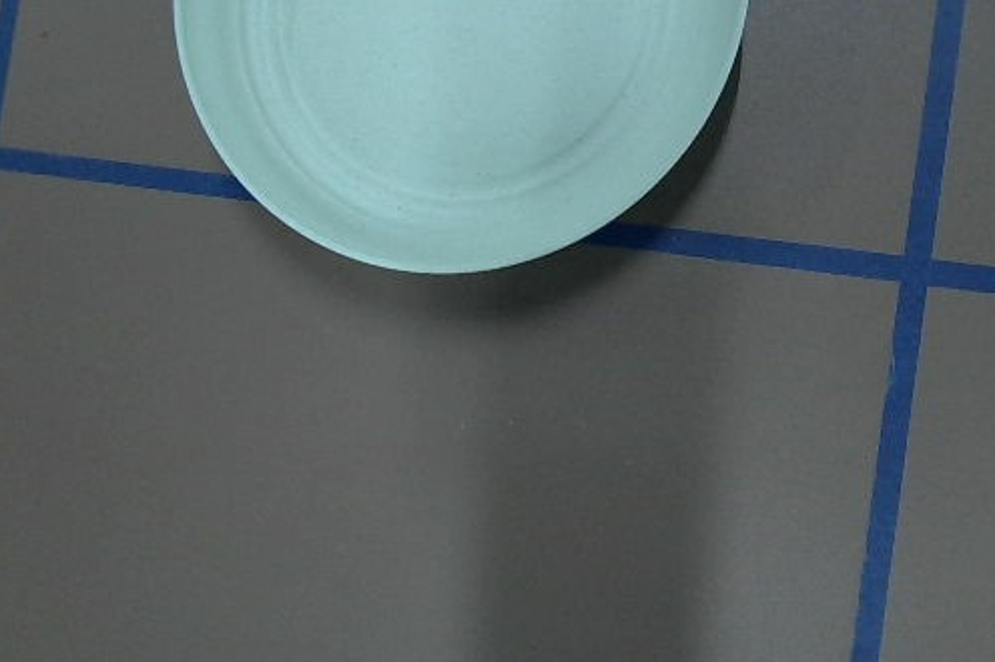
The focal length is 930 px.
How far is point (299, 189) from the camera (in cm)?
37.1
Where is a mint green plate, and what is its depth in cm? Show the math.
Location: (462, 15)
Edges: (177, 38), (739, 38)
Apparent size = 739 - 177 = 562 px
True size ~ 22.3 cm
Distance from the camera = focal length * true size / apparent size = 930 * 22.3 / 562 = 36.9 cm
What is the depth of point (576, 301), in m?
0.37
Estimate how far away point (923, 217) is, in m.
0.35
